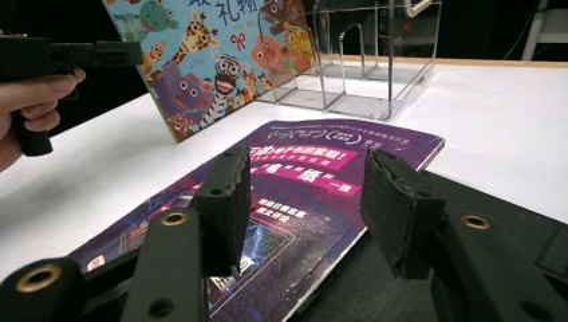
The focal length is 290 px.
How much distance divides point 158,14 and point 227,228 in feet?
1.058

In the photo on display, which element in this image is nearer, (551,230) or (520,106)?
(551,230)

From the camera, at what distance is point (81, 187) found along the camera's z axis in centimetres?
32.7

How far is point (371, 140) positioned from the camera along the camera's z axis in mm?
208

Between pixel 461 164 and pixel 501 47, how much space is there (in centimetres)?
170.9

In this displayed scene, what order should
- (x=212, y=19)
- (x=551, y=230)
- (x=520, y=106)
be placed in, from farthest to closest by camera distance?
(x=212, y=19) > (x=520, y=106) > (x=551, y=230)

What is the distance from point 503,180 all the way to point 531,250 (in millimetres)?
104

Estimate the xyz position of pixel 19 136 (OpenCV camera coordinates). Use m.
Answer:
(-0.258, -0.024, 0.283)

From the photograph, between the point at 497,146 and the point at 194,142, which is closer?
the point at 497,146

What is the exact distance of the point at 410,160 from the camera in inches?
7.14

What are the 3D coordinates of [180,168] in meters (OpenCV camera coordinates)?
(-0.112, 0.008, 0.316)

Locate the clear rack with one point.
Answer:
(362, 61)

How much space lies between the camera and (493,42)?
1414mm

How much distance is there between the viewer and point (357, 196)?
0.164m

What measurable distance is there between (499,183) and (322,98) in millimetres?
222

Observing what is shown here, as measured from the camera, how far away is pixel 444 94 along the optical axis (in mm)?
334

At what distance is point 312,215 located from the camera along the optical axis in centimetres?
15.9

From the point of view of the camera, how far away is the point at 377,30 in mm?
393
